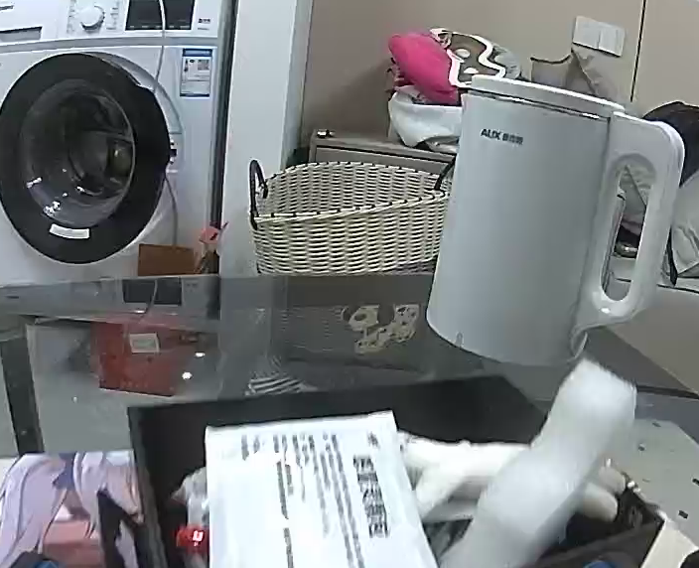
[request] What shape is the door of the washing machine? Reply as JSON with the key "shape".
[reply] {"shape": "round"}
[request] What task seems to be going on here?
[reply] Perhaps packing or unpacking a box
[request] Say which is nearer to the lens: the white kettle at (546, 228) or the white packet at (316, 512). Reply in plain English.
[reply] Comparing the white kettle at (546, 228) and the white packet at (316, 512), the smaller distance from the camera belongs to the white packet.
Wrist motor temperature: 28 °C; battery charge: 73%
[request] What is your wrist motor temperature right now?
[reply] My wrist motor temperature is 28 °C.
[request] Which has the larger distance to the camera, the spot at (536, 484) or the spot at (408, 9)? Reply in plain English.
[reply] In terms of distance to the camera, between the spot at (536, 484) and the spot at (408, 9) the larger belongs to the spot at (408, 9).
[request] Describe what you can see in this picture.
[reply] A white kettle-like appliance with a handle is behind an open black box holding a white packet and other white items, with a wicker basket and a washing machine in the background.
